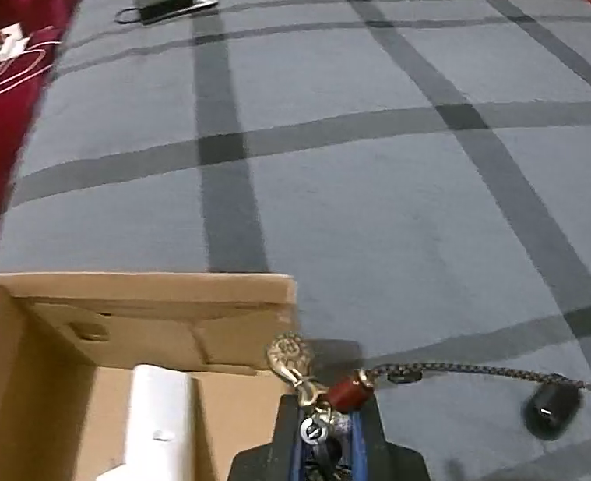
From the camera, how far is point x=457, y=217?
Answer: 46.4 cm.
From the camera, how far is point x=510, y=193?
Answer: 48.3 cm.
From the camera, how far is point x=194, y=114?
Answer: 60.5 cm.
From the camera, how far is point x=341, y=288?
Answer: 41.4 cm.
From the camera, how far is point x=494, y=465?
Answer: 30.2 cm.
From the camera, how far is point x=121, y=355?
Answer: 35.9 cm.
